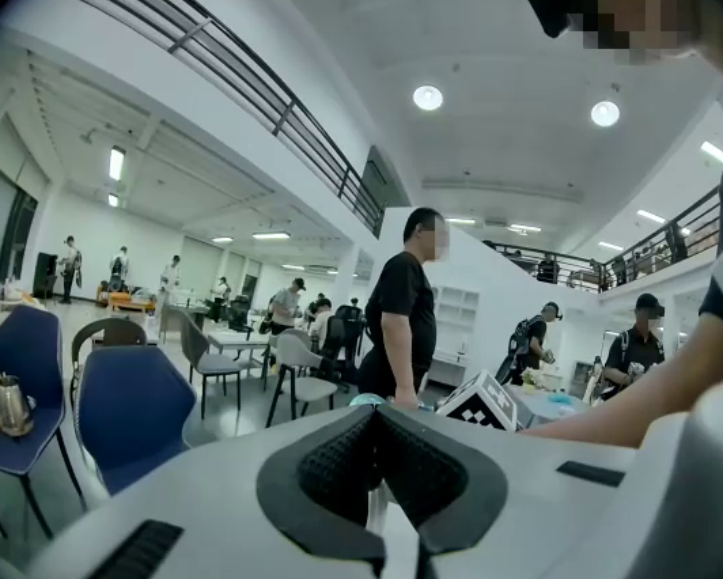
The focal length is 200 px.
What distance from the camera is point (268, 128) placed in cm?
229.3

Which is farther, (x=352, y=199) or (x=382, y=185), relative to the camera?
(x=382, y=185)

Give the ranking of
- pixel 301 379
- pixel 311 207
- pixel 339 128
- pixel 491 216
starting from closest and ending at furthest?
pixel 301 379, pixel 311 207, pixel 339 128, pixel 491 216

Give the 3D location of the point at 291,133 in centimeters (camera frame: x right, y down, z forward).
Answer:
(-105.9, -233.6, 266.6)

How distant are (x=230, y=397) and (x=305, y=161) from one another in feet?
11.36

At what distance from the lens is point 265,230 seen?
502.6 cm

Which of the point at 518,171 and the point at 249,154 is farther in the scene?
the point at 518,171

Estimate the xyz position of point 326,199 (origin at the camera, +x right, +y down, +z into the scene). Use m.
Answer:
(-0.573, -1.487, 3.263)

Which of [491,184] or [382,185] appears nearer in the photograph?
[491,184]

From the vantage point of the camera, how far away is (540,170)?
14.007 feet

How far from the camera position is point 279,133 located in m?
2.48

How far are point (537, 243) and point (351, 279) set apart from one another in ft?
27.88

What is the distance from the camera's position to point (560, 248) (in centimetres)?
627.3

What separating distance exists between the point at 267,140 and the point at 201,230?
4.67 m

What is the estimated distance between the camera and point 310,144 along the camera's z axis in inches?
115.55

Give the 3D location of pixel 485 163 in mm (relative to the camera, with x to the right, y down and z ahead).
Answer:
(3547, -3772, 4996)

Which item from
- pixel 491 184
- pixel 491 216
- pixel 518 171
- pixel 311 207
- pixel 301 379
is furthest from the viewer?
pixel 491 216

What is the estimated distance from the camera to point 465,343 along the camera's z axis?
369.5 cm

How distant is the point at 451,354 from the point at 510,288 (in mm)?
1829

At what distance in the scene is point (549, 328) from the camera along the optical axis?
3.23m

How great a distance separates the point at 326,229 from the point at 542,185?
652.4 cm

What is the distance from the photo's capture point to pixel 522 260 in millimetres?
4935

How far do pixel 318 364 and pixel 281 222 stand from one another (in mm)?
3657
